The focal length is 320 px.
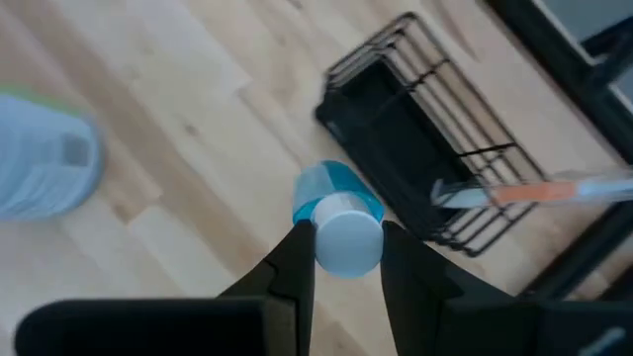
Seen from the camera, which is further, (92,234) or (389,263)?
(92,234)

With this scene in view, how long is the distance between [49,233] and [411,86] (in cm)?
35.9

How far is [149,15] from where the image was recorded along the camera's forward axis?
300 millimetres

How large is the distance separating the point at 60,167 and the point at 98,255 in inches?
3.60

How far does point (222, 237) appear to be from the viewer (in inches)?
11.61

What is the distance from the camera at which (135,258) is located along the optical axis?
0.29 meters

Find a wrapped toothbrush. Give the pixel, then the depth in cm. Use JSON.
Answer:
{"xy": [534, 193], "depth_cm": 19.7}

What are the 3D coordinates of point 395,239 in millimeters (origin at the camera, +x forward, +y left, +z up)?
(87, -21, -16)

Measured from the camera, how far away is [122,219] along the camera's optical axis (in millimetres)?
291

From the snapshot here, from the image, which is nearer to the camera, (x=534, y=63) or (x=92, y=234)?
(x=92, y=234)

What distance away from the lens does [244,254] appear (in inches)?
11.62

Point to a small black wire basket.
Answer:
[415, 148]

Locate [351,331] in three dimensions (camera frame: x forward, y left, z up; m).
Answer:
(0.296, -0.033, -0.141)

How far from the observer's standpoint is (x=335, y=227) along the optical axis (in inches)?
3.77

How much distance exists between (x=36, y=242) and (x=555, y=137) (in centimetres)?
49.8

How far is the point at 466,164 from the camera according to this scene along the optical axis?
305 millimetres

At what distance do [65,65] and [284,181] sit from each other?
0.750 feet

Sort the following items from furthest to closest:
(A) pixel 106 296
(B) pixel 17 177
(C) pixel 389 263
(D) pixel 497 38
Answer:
(D) pixel 497 38 → (A) pixel 106 296 → (B) pixel 17 177 → (C) pixel 389 263

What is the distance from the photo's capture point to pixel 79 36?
0.30 metres
